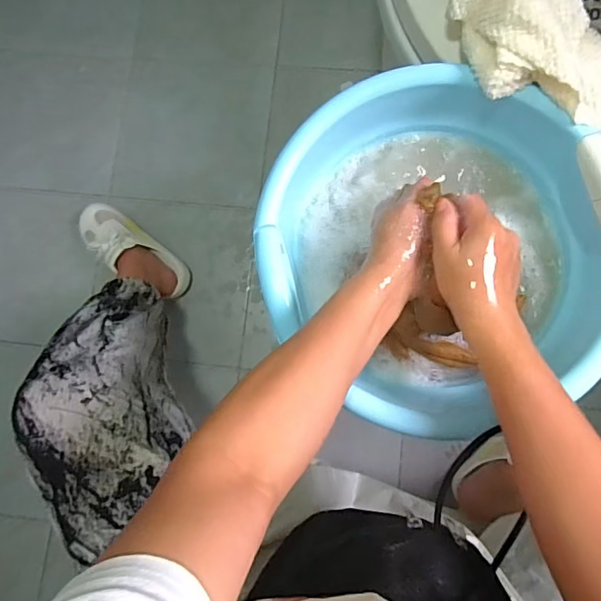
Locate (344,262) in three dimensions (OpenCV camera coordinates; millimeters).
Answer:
(47, -44, 518)

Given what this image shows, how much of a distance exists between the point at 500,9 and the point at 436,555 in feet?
1.51

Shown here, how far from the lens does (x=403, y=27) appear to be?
1.687 ft

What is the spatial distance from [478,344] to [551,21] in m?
0.29

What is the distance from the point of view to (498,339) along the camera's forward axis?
0.38 metres

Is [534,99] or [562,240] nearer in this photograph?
[534,99]

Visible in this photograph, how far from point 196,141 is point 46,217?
1.082 feet

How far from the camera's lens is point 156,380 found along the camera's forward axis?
688mm

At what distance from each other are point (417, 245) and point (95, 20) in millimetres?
924

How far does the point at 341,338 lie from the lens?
15.13 inches

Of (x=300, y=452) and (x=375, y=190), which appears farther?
(x=375, y=190)

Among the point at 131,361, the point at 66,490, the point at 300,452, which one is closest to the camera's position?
the point at 300,452

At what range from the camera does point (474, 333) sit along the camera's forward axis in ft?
1.28

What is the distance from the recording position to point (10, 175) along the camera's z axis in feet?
3.18

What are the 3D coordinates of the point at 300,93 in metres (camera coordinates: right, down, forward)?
(0.001, -0.439, 0.971)

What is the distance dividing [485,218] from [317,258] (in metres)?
0.18

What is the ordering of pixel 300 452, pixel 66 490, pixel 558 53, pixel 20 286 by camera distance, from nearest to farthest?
pixel 300 452, pixel 558 53, pixel 66 490, pixel 20 286

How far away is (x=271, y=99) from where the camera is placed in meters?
0.97

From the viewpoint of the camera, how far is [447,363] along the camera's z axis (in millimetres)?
513

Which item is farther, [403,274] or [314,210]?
[314,210]

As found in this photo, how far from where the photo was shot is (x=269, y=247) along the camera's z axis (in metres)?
0.46

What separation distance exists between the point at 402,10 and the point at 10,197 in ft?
2.76

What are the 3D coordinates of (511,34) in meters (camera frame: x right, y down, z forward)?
(0.189, -0.240, 0.407)
